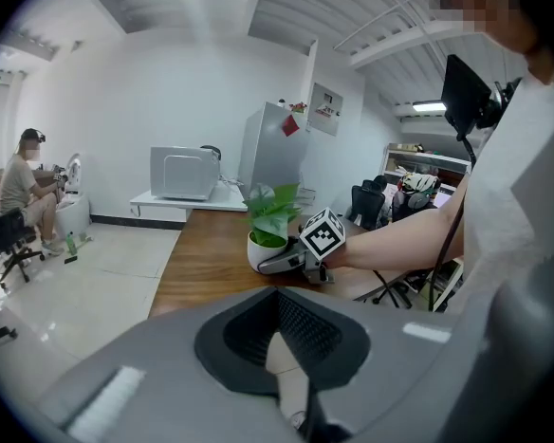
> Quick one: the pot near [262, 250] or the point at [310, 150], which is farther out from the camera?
the point at [310, 150]
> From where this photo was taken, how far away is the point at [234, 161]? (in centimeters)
153.6 centimeters
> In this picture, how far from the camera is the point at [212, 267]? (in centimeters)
32.6 centimeters
